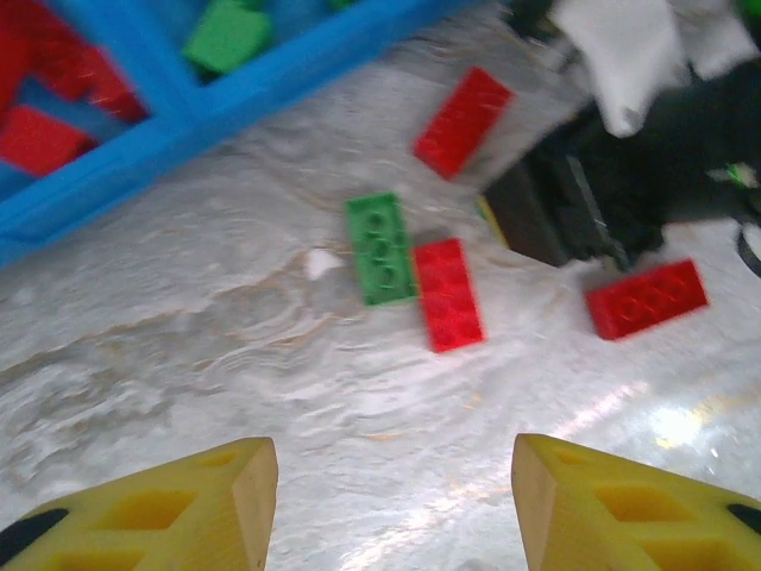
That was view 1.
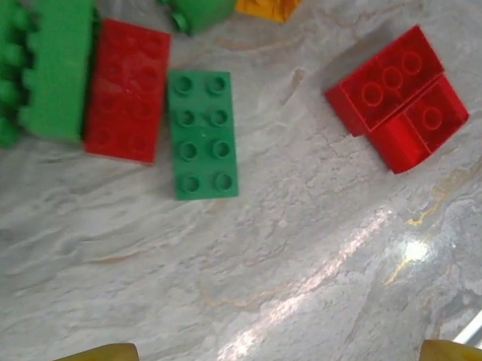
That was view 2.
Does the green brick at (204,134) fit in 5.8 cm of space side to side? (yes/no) Yes
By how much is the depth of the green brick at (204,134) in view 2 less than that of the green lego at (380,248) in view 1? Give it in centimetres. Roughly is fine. 8 cm
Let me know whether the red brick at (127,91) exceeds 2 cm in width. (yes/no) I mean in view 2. Yes
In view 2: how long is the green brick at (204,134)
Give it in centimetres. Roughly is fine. About 6 cm
